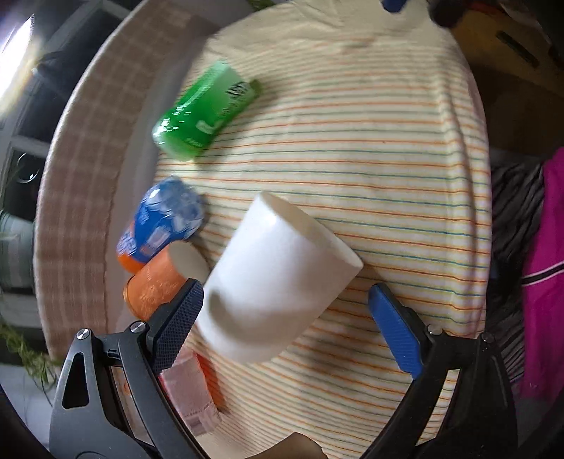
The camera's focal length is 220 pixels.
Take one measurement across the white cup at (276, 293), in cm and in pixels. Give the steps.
Actual size ≈ 6.3 cm
Edges: (221, 255), (315, 320)
Size in the image = √((315 − 221)² + (320 − 255)²) = 114 px
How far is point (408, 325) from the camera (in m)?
0.069
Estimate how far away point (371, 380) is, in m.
0.121
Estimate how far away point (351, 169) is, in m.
0.154
